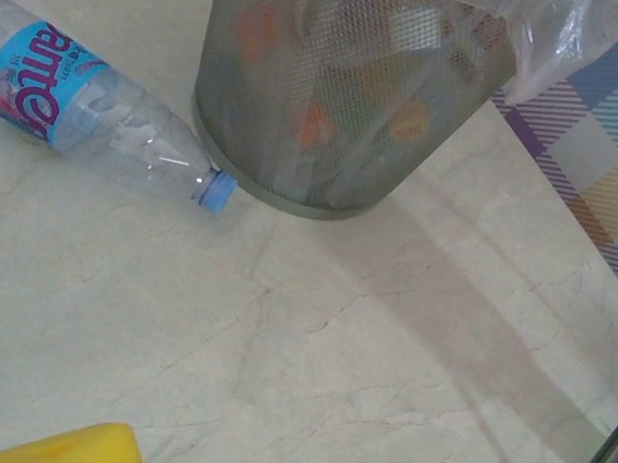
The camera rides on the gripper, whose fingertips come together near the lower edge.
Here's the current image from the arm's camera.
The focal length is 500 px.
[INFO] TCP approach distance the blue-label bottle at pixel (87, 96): 0.27 m
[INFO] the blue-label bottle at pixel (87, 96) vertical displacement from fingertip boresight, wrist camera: up: 0.03 m
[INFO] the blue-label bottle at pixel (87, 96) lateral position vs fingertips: left: 0.19 m
